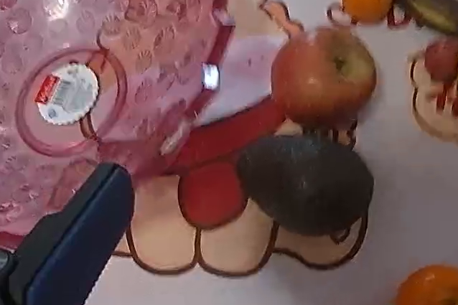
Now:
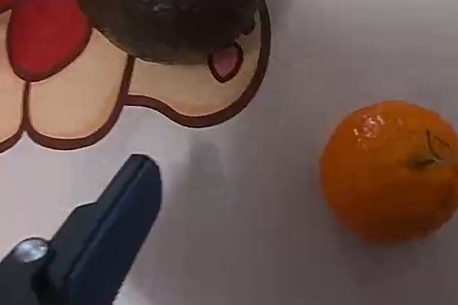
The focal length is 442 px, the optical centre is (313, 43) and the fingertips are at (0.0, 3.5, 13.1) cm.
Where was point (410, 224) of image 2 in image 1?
out of view
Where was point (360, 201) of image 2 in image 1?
out of view
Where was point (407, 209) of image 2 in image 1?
out of view
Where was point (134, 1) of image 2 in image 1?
[296, 205]
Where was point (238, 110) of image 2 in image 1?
[347, 261]
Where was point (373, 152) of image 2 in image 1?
[426, 294]
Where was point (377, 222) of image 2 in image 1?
out of view
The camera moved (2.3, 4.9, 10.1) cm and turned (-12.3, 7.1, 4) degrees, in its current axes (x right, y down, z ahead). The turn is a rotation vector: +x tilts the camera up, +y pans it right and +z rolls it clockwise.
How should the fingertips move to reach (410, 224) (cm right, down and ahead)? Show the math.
In image 1: out of view, so can't triangulate
Depth by eye: about 11.7 cm
Right of the camera: about 2.8 cm
Down from the camera: about 5.2 cm
Offset = (right, down, depth) - fingertips = (2.8, 5.2, 11.7) - (0.0, 3.5, 13.1) = (2.8, 1.7, -1.4) cm
Would the fingertips close on that exact spot? maybe
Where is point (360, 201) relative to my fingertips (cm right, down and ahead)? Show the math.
In image 1: out of view, so can't triangulate
Depth by eye: about 11.8 cm
Right of the camera: about 1.3 cm
Down from the camera: about 4.4 cm
Offset = (right, down, depth) - fingertips = (1.3, 4.4, 11.8) - (0.0, 3.5, 13.1) = (1.3, 0.9, -1.3) cm
Would the fingertips close on that exact spot? yes
